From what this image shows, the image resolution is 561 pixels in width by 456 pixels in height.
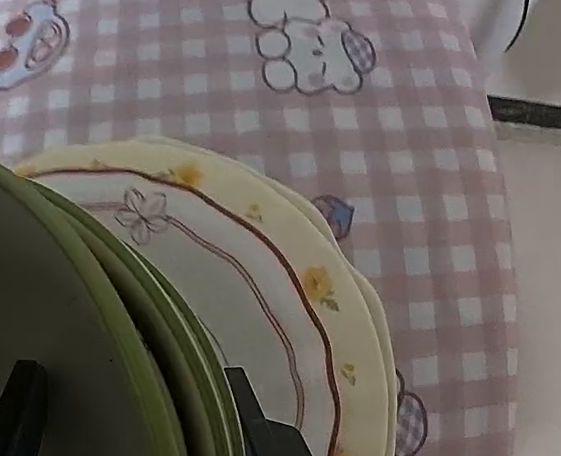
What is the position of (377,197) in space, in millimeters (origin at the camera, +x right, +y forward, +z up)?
(46, 234, 14)

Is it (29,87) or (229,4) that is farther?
(229,4)

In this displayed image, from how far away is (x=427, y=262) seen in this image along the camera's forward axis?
22.5 cm

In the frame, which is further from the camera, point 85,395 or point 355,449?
point 355,449

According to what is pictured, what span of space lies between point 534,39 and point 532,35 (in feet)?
0.05

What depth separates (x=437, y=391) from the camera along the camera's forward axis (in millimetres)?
207

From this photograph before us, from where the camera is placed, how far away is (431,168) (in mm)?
240

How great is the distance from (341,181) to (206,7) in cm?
12.6

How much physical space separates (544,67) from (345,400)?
0.99 meters

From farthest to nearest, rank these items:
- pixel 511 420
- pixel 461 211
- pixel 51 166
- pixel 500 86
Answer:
1. pixel 500 86
2. pixel 461 211
3. pixel 511 420
4. pixel 51 166

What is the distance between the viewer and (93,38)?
25.8cm

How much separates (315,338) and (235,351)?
0.089 ft

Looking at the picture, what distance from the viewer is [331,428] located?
0.521 ft

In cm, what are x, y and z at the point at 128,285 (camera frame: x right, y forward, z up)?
(-2.3, 7.5, -0.9)

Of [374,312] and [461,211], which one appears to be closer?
[374,312]

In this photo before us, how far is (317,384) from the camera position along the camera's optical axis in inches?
6.41

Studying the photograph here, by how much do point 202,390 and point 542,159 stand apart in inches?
48.04

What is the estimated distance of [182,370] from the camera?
0.242 feet

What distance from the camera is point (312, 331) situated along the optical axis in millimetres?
169

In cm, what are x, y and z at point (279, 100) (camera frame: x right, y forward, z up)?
(0.1, 24.8, 6.3)

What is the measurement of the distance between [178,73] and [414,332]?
0.17 meters

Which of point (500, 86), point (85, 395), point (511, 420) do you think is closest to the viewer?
point (85, 395)

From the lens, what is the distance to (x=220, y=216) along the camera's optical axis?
17.4 centimetres
